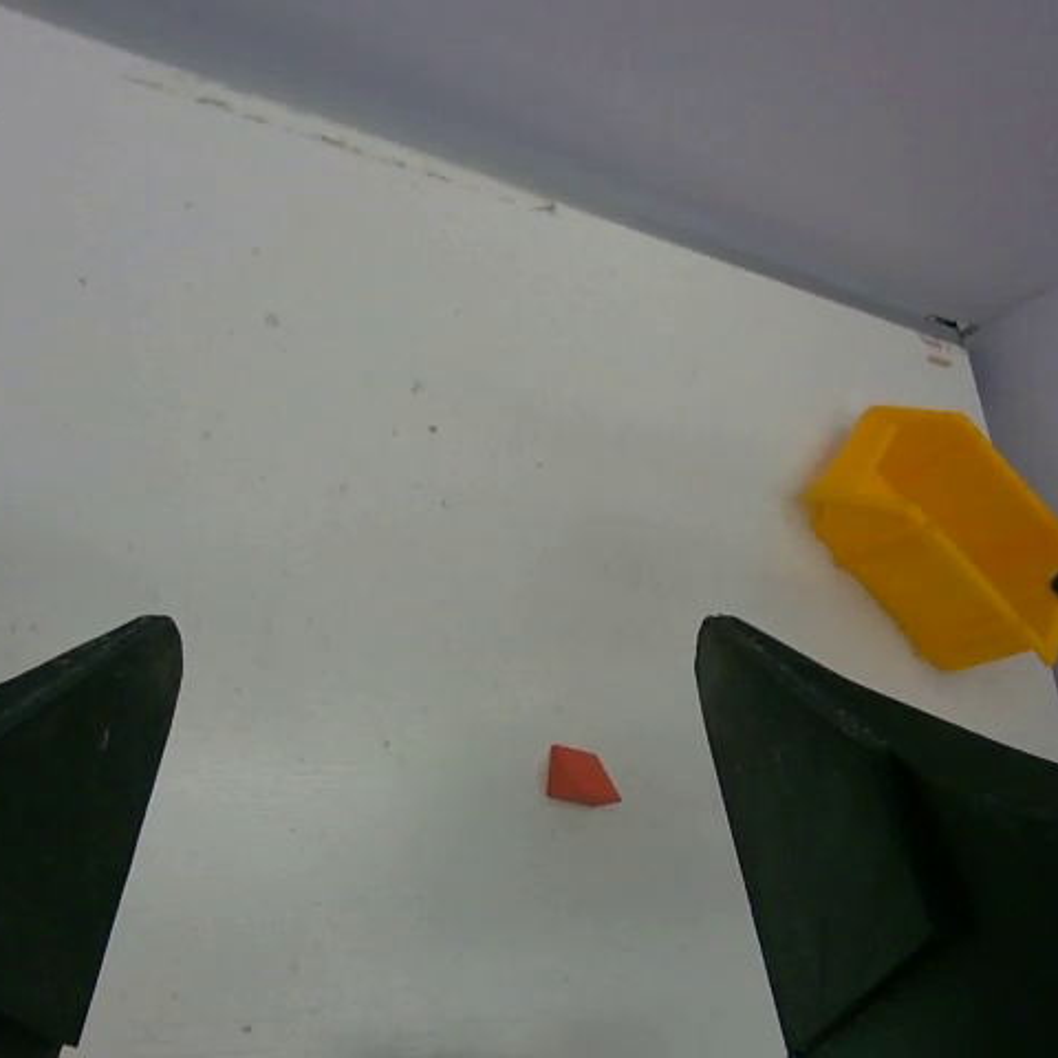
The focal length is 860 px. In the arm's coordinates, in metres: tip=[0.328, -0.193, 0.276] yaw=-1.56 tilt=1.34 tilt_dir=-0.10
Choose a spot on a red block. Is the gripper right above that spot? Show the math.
Red block: pixel (580, 774)
Where the gripper would land: (188, 856)
Offset right in the image ≈ 0.199 m
Offset up in the image ≈ 0.052 m
Image right, in the arm's axes = (cos(yaw), sin(yaw)) = (cos(-1.56), sin(-1.56)) = (0.011, -1.000)
Image up, in the arm's axes = (-sin(yaw), cos(yaw)) = (1.000, 0.011)
Move = offset right × image right + offset up × image up = 0.199 × (0.011, -1.000) + 0.052 × (1.000, 0.011) = (0.054, -0.198) m
Goal = tip + move = (0.328, -0.193) + (0.054, -0.198) = (0.382, -0.391) m
Length of the move = √(0.054² + (-0.198)²) = 0.205 m
Lined up (within 0.02 m)? 0.205 ≥ 0.02, so no
